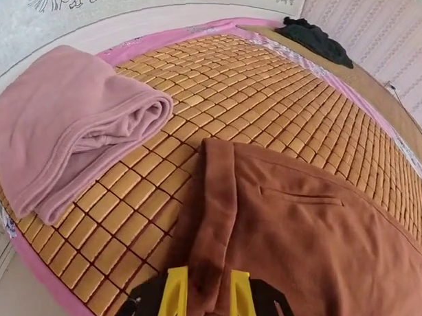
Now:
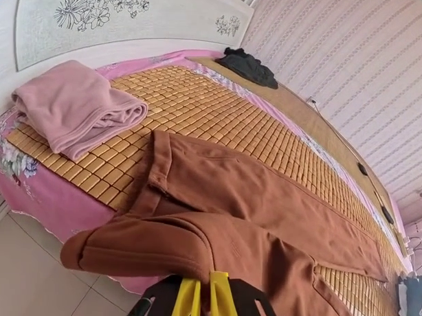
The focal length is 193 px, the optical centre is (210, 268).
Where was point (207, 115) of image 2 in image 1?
[276, 106]
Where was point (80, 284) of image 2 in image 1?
hidden
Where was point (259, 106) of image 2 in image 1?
[342, 91]
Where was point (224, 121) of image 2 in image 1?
[303, 117]
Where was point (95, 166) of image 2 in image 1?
[81, 235]
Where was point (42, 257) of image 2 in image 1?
hidden
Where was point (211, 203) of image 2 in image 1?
out of view
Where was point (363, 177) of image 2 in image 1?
out of view
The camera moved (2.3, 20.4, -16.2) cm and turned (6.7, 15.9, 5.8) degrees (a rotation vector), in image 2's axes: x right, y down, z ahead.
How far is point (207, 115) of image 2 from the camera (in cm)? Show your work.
Match in image 1: (276, 106)
Lens distortion: too large to triangulate
Depth by eye: about 52.3 cm
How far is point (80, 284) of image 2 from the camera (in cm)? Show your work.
Match in image 1: hidden, so can't triangulate
Depth by eye: about 71.6 cm
